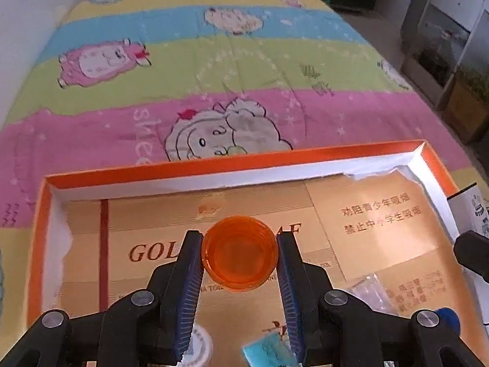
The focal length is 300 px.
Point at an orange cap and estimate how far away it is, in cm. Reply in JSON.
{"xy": [238, 249], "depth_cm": 11.5}
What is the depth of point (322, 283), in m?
0.087
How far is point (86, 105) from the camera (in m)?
0.268
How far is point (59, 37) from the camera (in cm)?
37.2
